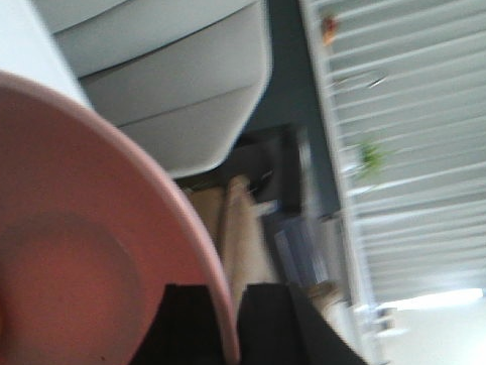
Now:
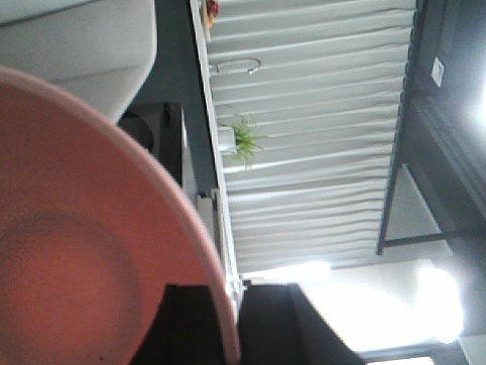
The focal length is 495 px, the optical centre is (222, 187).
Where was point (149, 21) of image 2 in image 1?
[261, 40]
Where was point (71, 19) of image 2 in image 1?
[187, 47]
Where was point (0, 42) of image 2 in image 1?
[127, 75]
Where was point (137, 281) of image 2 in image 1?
moved
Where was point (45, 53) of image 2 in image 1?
[166, 81]
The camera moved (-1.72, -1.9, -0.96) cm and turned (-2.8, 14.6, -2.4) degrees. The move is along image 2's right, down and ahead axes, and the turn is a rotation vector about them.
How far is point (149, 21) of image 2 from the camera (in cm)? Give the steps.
In image 1: (261, 40)
Lens distortion: small
With the camera's turn undone = (261, 40) rotated by (2.8, -14.6, 2.4) degrees = (140, 10)
Parallax in y = 10 - 21 = -11 px
Pixels from centre = 10 - 187 = -177 px
Depth = (focal length * move down - pixels from centre * move ahead) / parallax = (495 * (-1.9) - (-177) * (-0.96)) / (-11) = (-940.5 - 169.92) / (-11) = -1110.42 / (-11) = 100.9 cm
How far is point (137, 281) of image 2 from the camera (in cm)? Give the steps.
In image 1: it moved, so can't triangulate
Depth: about 15.2 cm
